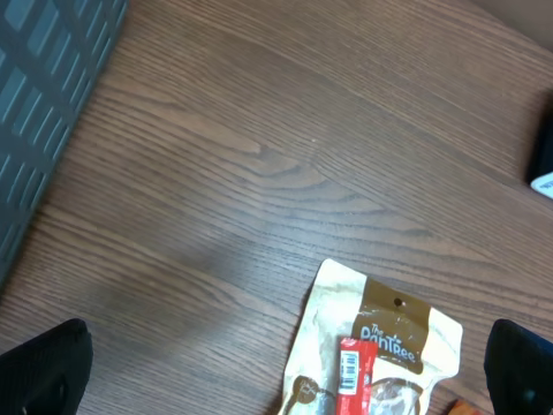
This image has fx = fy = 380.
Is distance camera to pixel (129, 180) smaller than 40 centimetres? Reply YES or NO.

YES

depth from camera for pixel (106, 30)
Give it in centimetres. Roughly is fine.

28 centimetres

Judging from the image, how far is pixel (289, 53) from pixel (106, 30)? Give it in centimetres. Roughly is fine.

16 centimetres

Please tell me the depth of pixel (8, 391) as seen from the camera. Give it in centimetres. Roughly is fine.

7 centimetres

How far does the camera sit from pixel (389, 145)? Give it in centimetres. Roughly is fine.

36 centimetres

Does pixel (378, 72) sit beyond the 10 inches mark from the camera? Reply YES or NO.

YES

